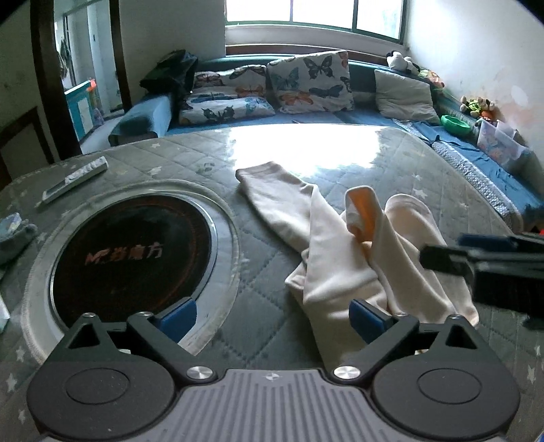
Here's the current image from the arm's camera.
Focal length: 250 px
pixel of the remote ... 75,179
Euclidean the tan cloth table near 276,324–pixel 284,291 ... No tan cloth table in this image
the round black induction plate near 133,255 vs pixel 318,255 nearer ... Pixel 318,255
